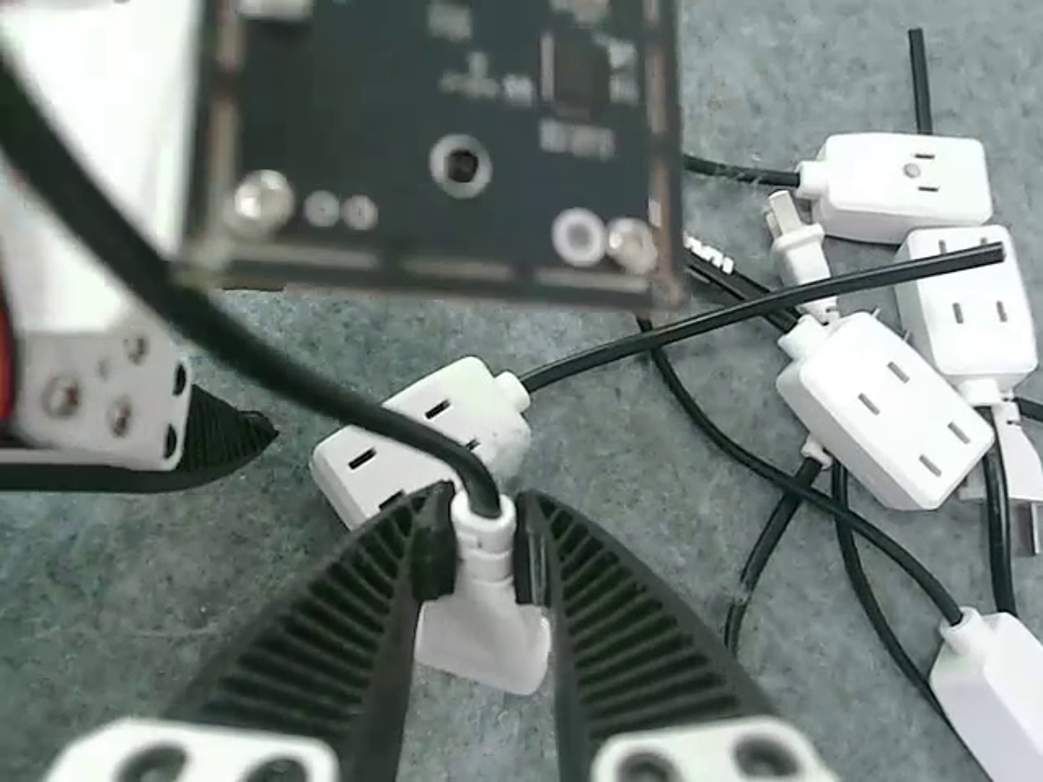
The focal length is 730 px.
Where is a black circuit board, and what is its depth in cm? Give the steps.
Pixel: (426, 134)
Opposite edges: (193, 155), (678, 155)
Span in pixels = 678 - 193 = 485 px
Real span ≈ 3.7 cm
Distance from the camera = focal length × real span / span in pixels = 730 × 3.7 / 485 = 5.6 cm
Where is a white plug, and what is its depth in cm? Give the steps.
Pixel: (877, 186)
Opposite edges: (797, 188), (990, 188)
Span in pixels = 990 - 797 = 193 px
Real span ≈ 5.7 cm
Distance from the camera = focal length × real span / span in pixels = 730 × 5.7 / 193 = 21.6 cm
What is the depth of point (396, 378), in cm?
20.2
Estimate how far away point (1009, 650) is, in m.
0.190
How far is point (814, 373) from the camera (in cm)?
19.1
